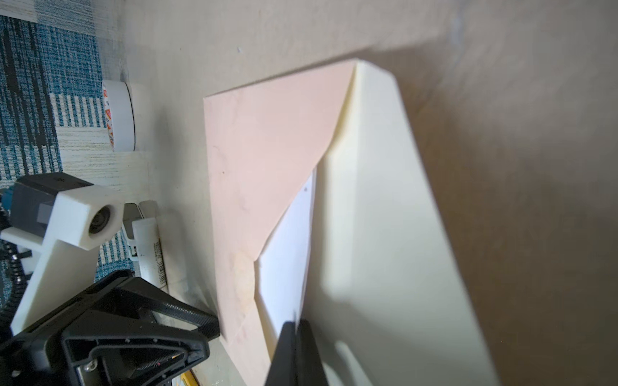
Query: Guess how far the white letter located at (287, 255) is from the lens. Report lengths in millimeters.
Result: Close to 97 millimeters.
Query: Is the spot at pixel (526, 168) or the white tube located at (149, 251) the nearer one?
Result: The spot at pixel (526, 168) is closer to the camera.
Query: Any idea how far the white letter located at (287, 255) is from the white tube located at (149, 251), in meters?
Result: ~0.262 meters
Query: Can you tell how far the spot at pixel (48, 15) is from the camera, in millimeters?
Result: Its depth is about 527 millimeters.
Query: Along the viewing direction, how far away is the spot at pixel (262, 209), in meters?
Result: I'd estimate 0.105 meters.
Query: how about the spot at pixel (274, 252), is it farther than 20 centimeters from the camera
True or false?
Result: false
